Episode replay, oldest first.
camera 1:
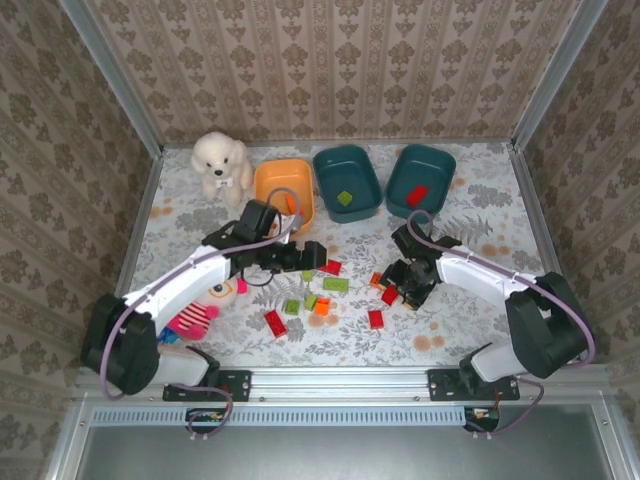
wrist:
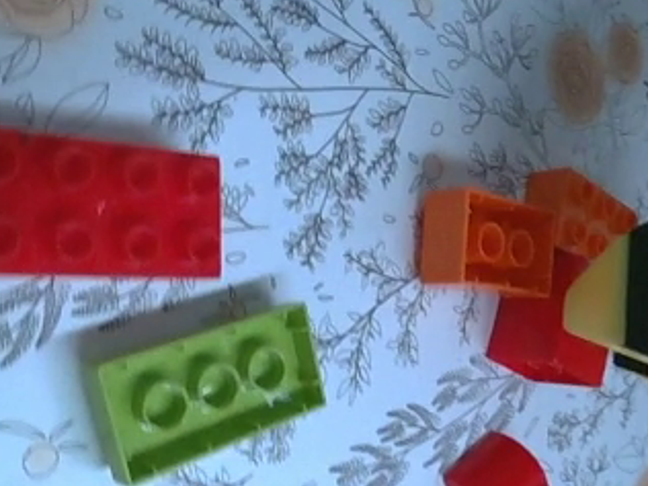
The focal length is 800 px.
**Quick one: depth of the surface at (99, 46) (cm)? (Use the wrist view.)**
21.2 centimetres

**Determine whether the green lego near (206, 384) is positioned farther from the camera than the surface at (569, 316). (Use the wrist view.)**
no

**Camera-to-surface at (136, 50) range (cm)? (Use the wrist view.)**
21.7 centimetres

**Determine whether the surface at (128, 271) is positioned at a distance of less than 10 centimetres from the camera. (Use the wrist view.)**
no

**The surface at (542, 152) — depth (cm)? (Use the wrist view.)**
32.1 centimetres

